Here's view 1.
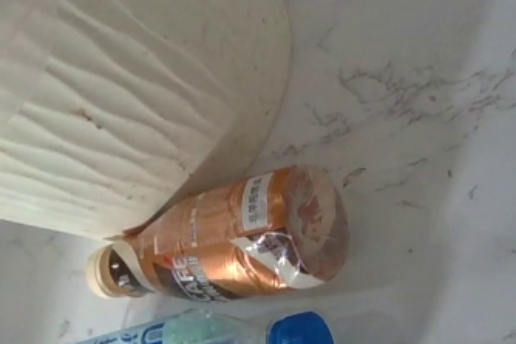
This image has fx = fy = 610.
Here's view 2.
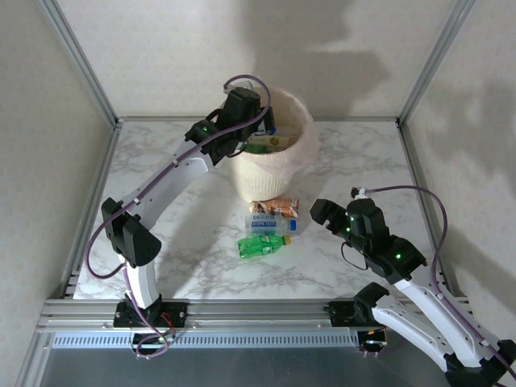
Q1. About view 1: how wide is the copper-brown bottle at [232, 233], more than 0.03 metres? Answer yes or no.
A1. Yes

